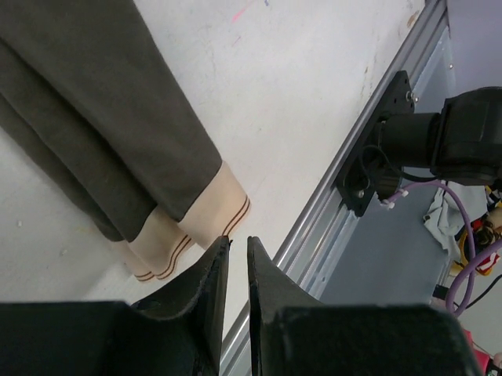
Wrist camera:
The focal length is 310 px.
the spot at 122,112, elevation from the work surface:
32 mm
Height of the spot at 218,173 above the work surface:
33 mm
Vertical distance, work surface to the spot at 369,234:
0 mm
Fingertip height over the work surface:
70 mm
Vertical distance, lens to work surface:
178 mm
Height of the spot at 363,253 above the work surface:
0 mm
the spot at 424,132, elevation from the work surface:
65 mm
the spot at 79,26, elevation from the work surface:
24 mm
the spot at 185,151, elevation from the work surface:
31 mm
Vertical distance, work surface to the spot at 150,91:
27 mm
